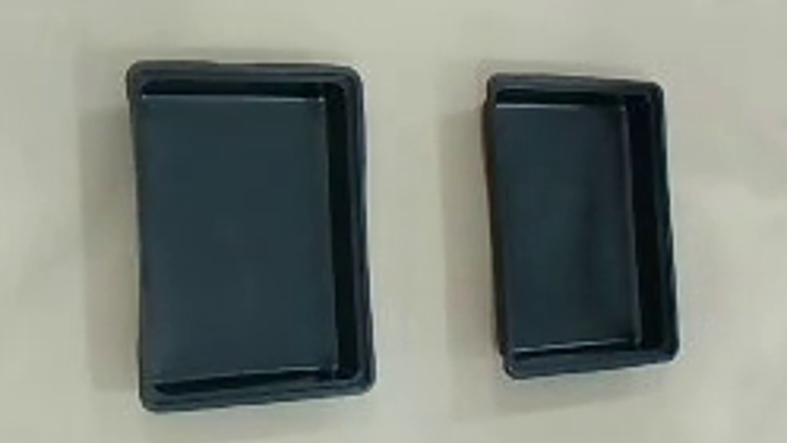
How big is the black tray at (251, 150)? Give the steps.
Real span ≈ 18.8 cm
Edge pixels: (244, 67), (256, 399)
Span in pixels = √((256 − 244)² + (399 − 67)²) = 332 px
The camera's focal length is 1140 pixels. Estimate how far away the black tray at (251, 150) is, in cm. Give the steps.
Distance = focal length × real span / span in pixels = 1140 × 18.8 / 332 = 64.6 cm
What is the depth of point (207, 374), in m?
0.649
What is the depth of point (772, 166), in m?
0.822
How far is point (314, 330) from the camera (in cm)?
67.4
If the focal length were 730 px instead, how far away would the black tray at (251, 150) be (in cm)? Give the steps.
Distance = focal length × real span / span in pixels = 730 × 18.8 / 332 = 41.3 cm
